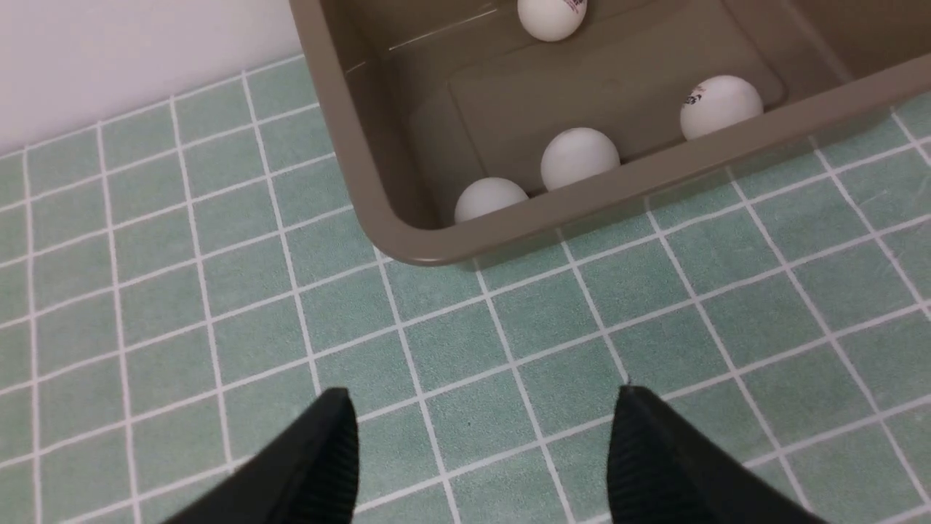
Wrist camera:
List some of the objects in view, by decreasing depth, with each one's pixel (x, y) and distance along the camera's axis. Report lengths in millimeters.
1. brown plastic bin: [422, 101], 387 mm
2. white ball: [718, 102], 327 mm
3. white ball: [484, 196], 319 mm
4. white ball: [575, 155], 319 mm

